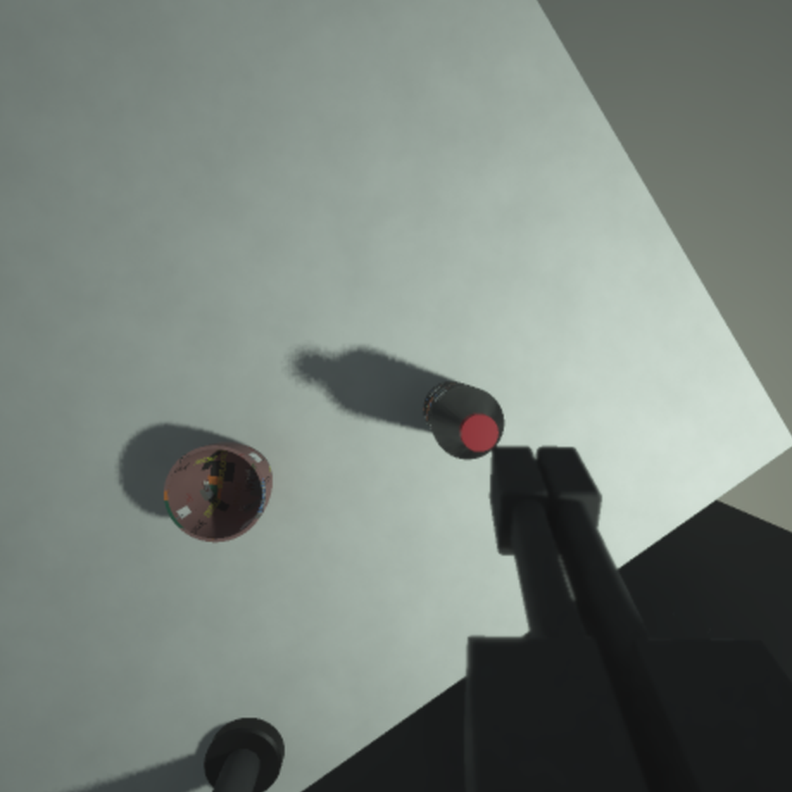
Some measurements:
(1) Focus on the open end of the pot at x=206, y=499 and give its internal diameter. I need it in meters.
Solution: 0.09
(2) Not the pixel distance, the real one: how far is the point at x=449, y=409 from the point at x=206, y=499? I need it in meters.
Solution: 0.32
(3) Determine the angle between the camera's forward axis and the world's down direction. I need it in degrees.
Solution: 4
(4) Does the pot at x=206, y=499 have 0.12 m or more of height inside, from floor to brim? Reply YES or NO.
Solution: NO
